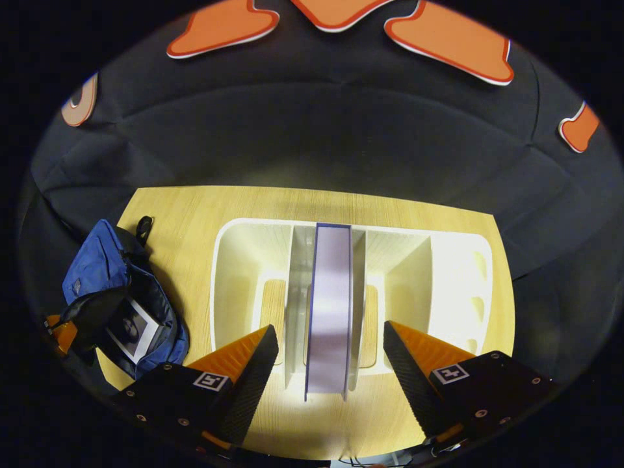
How far apart, point to point, are the wooden table near (190, 214) and the white bookshelf near (229, 260) (inches)? Just the number. 11.2
Distance of the white bookshelf near (229, 260) from the lens (inches)? Just the number. 9.9
From the camera's viewpoint, is the wooden table near (190, 214) closer in than the point at (255, 368)? (yes/no) no
How far is the point at (431, 248) from me, looking through this camera (inches)? Just the number. 8.5
Estimate the camera's range to the point at (285, 148). (in inches) Just the number. 11.7
Find which of the point at (169, 152) and the point at (379, 118) lies farther from the camera. point at (169, 152)
Estimate the camera's range to the point at (188, 354). (in inches) Just the number. 11.5
Estimate depth: the point at (410, 262). (in inches) Just the number. 10.4
